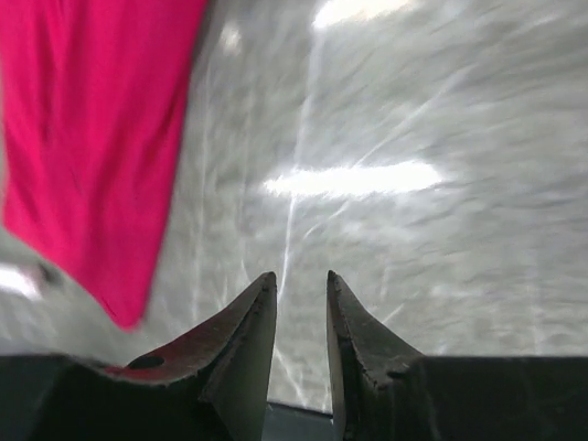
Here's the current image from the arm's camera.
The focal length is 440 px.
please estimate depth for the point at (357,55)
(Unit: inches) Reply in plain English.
The depth of the point at (357,55) is 9.5in.
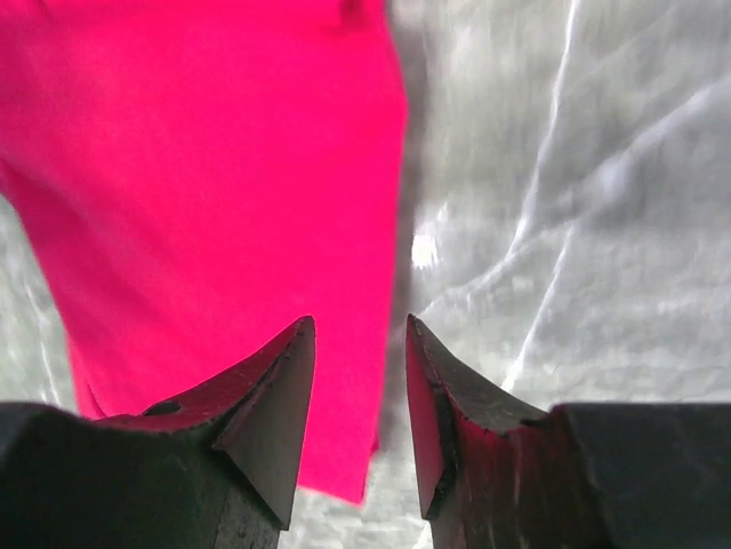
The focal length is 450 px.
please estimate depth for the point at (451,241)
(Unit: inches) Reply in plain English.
The depth of the point at (451,241) is 7.8in.
